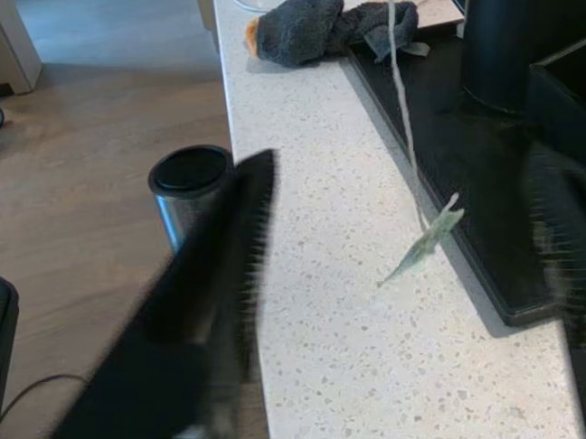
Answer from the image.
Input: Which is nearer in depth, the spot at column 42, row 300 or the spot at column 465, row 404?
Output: spot at column 465, row 404
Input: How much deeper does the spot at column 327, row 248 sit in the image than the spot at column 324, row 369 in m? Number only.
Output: 0.071
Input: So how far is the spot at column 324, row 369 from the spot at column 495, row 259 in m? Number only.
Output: 0.126
